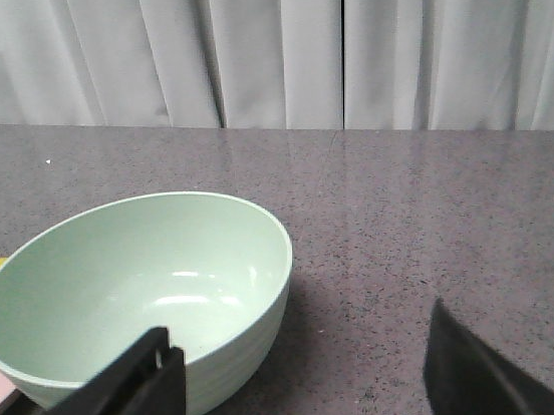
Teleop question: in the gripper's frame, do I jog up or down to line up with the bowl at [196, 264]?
down
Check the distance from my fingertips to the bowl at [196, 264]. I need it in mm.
around 315 millimeters
